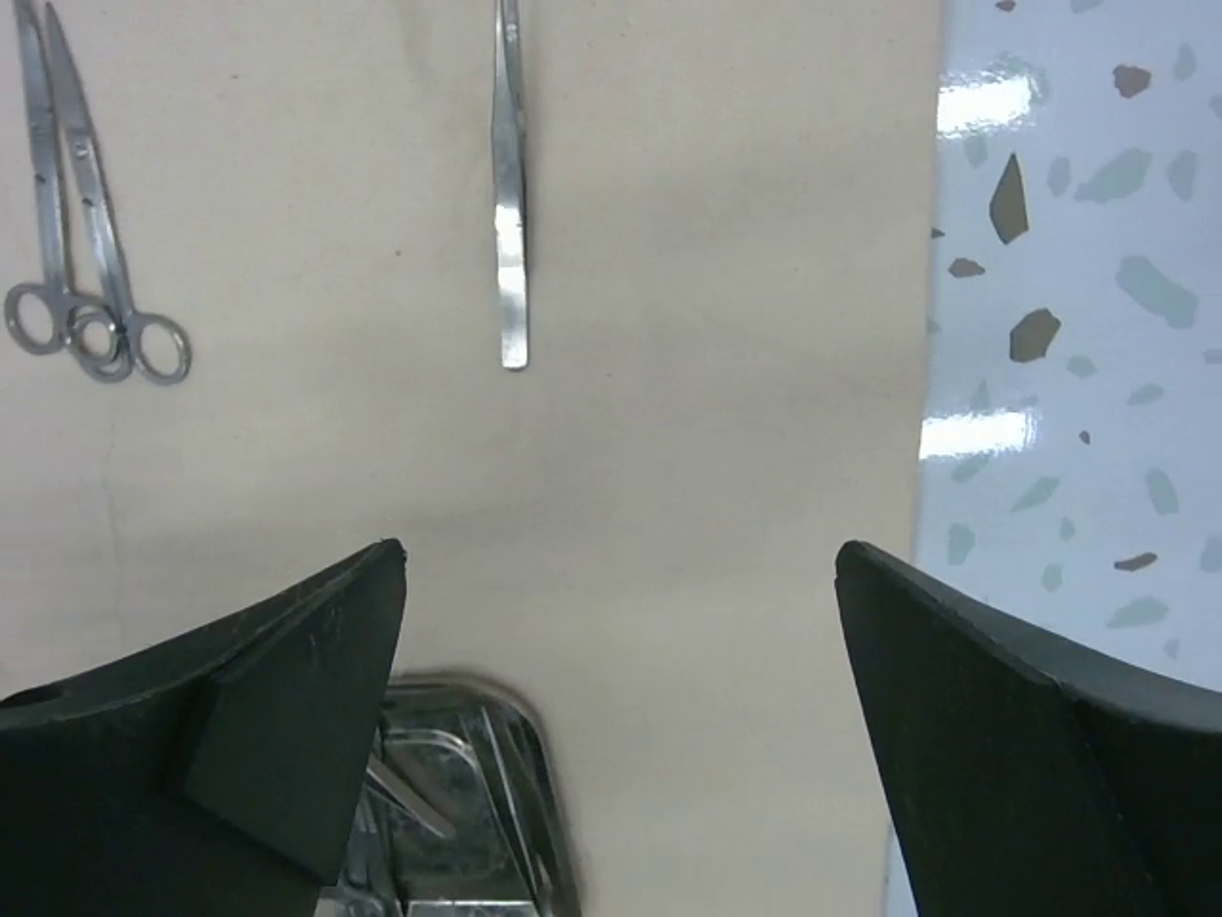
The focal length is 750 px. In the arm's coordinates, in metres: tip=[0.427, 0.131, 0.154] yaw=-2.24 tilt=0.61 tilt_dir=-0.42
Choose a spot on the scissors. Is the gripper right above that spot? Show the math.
Scissors: pixel (58, 106)
Going straight down, the gripper lands at: (686, 414)
Offset right in the picture ≈ -0.233 m
Offset up in the picture ≈ 0.110 m
Picture right, in the arm's axes = (cos(yaw), sin(yaw)) = (cos(-2.24), sin(-2.24)) = (-0.620, -0.784)
Picture up, in the arm's axes = (-sin(yaw), cos(yaw)) = (0.784, -0.620)
Move = offset right * picture right + offset up * picture up = -0.233 * (-0.620, -0.784) + 0.110 * (0.784, -0.620) = (0.231, 0.114) m
Target = tip + move = (0.427, 0.131) + (0.231, 0.114) = (0.658, 0.245) m
Length of the move = sqrt(0.231^2 + 0.114^2) = 0.258 m
Lined up (within 0.02 m)? 0.258 >= 0.02, so no
